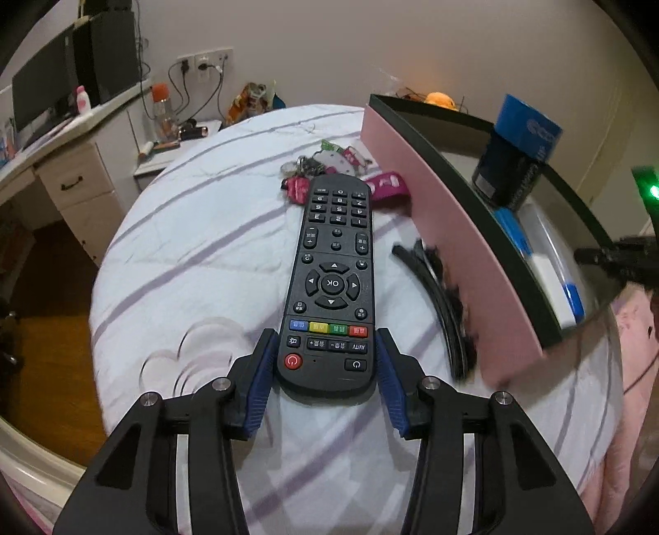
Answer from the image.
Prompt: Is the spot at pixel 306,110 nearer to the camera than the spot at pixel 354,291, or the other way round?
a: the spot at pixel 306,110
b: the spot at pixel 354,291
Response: b

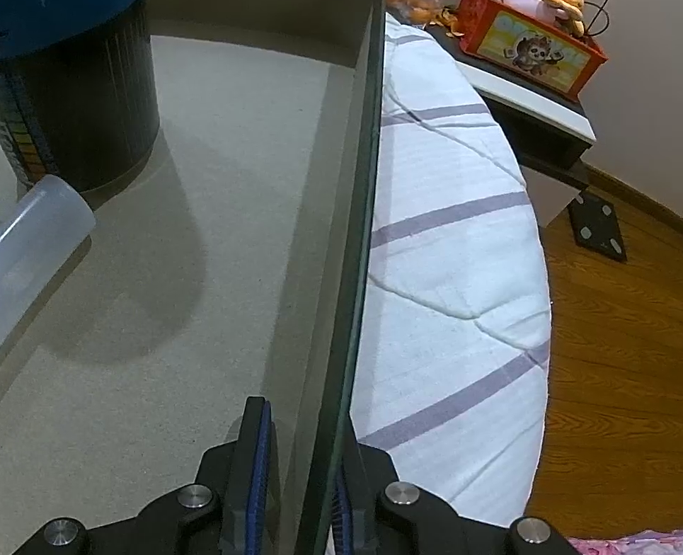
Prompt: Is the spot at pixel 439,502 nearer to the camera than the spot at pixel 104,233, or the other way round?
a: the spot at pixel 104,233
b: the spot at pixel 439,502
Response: b

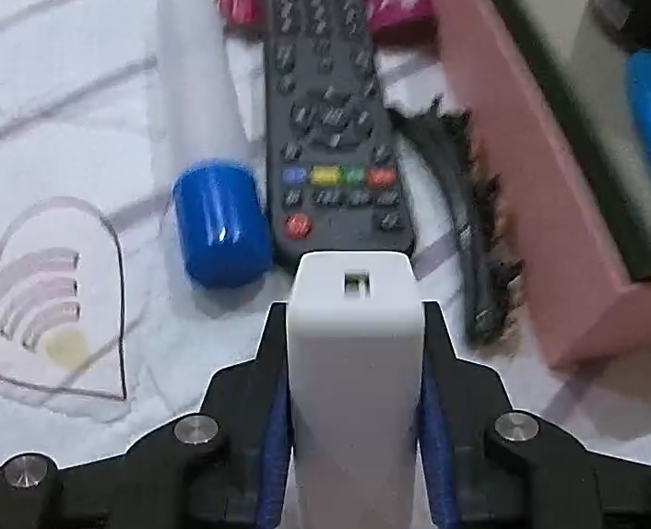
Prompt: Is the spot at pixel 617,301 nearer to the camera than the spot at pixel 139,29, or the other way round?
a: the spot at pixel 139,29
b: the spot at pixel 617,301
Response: b

